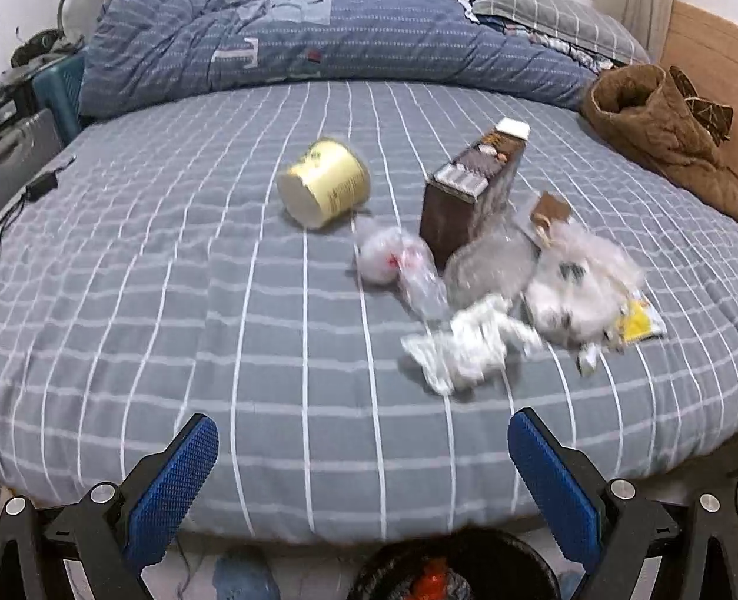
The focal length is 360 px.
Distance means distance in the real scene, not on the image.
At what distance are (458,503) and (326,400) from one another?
0.386 feet

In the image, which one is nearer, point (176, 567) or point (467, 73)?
point (176, 567)

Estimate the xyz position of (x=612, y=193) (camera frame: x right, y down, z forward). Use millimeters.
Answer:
(402, -181, 482)

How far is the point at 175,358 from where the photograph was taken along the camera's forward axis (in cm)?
25.6

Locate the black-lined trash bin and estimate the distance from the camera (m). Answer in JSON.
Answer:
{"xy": [517, 556], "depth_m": 0.378}

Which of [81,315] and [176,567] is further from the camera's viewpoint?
[176,567]

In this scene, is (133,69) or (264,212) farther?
(133,69)

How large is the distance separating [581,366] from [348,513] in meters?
0.207

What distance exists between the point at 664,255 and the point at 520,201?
23.5cm

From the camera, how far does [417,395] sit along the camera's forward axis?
242 millimetres

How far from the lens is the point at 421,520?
0.700ft

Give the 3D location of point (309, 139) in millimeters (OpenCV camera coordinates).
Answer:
(-95, -261, 543)

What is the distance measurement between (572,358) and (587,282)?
63 millimetres

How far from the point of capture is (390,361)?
0.859ft

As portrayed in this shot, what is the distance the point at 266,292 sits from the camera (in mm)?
298

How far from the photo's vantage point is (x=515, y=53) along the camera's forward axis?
29.71 inches

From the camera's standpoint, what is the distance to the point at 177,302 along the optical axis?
29.1 centimetres

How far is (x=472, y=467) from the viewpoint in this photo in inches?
8.64
